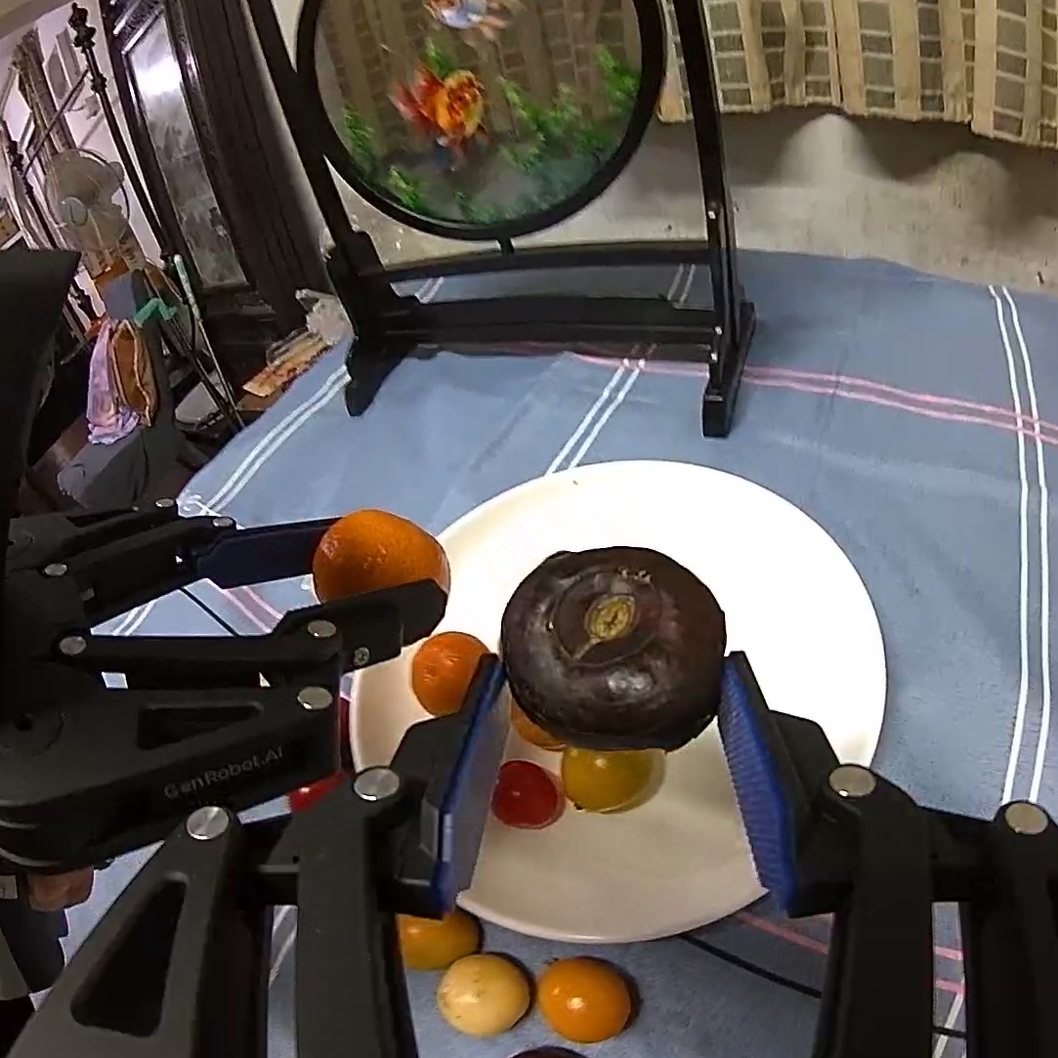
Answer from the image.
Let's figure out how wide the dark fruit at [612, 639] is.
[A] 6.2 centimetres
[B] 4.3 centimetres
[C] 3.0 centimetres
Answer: [B]
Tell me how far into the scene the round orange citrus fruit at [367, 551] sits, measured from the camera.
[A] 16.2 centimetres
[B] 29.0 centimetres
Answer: [A]
